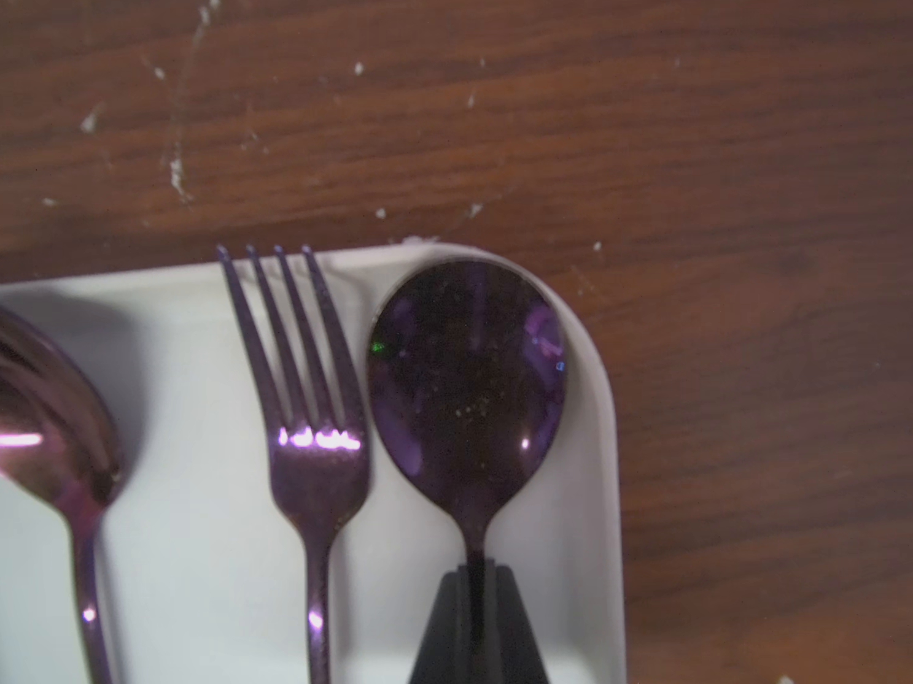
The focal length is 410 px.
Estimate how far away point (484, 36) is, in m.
0.09
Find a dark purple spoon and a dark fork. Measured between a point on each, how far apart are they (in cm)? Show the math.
Dark purple spoon: pixel (467, 342), depth ≈ 8.2 cm
Dark fork: pixel (320, 465), depth ≈ 9.3 cm
Gap across the image ≈ 4.2 cm
Depth gap = 9.3 - 8.2 = 1.1 cm
Distance = √(gap across the image² + depth gap²) = √(4.2² + 1.1²) = 4.3 cm
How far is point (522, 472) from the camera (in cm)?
8.6
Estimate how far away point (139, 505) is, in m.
0.10
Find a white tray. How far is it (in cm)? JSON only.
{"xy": [201, 551], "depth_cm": 10.5}
